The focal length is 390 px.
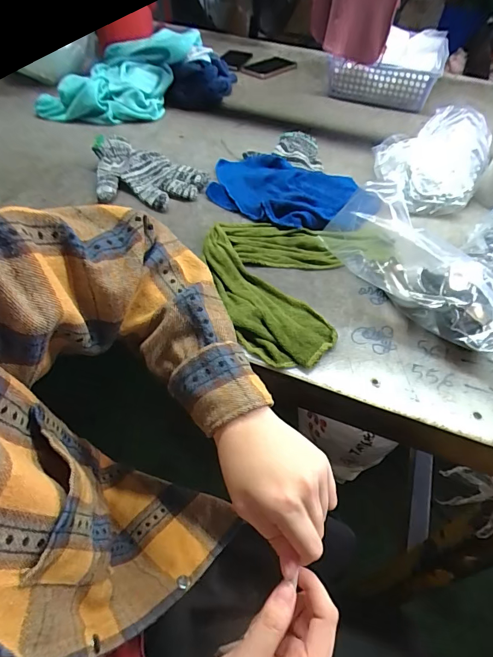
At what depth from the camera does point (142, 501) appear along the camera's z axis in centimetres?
51.6

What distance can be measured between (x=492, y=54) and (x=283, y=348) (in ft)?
6.70

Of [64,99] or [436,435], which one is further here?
[64,99]

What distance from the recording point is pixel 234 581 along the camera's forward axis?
52.5 cm

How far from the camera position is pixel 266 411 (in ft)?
1.16

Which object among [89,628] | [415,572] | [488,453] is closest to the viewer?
[89,628]

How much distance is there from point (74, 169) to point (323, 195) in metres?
0.42

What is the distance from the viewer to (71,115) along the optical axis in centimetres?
80.2

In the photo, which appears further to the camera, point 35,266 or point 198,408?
point 198,408

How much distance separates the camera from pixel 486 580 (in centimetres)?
101.1

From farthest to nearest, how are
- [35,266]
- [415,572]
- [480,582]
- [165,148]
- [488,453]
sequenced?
[480,582] > [165,148] > [415,572] > [488,453] > [35,266]

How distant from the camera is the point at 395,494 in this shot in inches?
44.86

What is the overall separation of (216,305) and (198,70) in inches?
31.50

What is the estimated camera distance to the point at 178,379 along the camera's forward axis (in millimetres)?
360

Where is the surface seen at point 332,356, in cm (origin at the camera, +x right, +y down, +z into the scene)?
(9.3, 3.1, 42.8)

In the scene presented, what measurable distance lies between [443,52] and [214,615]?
1379 mm

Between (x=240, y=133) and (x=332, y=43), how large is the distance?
0.26m

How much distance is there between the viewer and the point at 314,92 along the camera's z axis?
3.372 ft

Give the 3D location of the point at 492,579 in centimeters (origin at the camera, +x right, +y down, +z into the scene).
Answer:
(63.5, 64.9, 101.6)

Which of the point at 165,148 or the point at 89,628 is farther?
the point at 165,148

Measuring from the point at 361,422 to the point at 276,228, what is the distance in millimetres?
296

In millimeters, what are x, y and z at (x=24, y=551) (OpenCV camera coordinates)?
(-153, 154, 270)

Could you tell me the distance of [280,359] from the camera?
0.41 m
